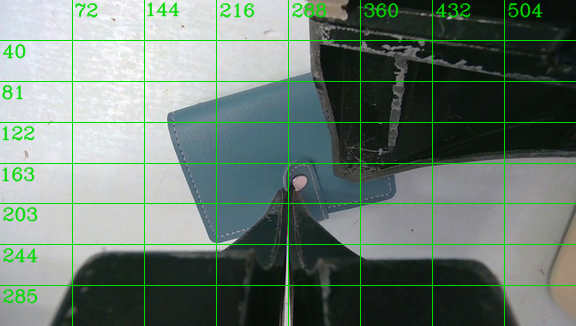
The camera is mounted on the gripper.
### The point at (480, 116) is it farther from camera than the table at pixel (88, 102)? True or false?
false

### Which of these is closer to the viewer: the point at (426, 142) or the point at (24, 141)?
the point at (426, 142)

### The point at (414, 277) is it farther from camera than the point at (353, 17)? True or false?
false

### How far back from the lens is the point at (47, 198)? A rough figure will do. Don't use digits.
seventeen centimetres

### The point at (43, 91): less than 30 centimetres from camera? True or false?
true

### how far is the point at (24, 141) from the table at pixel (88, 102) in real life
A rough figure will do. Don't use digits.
four centimetres

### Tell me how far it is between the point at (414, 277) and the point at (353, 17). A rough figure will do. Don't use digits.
five centimetres

